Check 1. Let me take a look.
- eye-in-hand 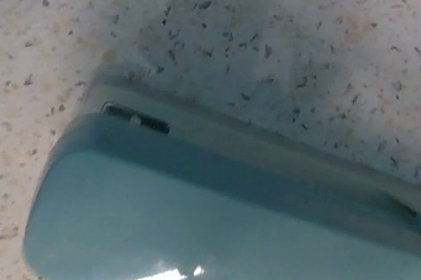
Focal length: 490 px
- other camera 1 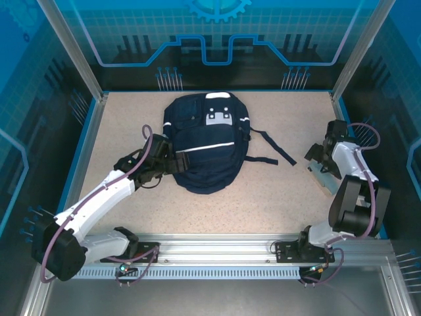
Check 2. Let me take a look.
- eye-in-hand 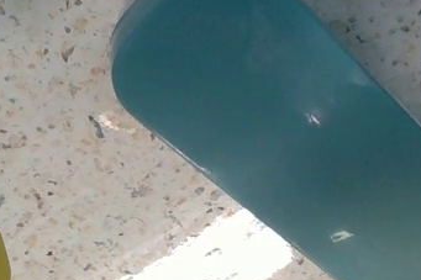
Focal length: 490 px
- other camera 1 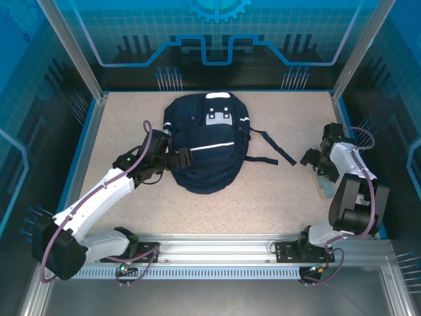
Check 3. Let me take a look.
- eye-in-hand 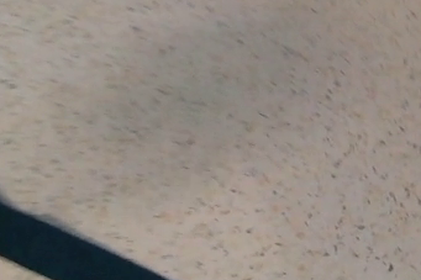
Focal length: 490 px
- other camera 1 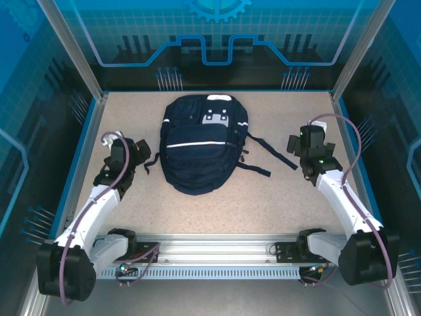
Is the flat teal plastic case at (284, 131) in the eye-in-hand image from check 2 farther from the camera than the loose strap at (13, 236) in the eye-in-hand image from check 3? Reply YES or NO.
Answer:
NO
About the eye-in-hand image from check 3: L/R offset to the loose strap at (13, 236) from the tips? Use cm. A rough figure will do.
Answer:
left: 11
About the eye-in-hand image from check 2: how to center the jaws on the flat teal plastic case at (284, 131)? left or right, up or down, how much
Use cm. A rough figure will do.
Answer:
right: 1, then up: 2
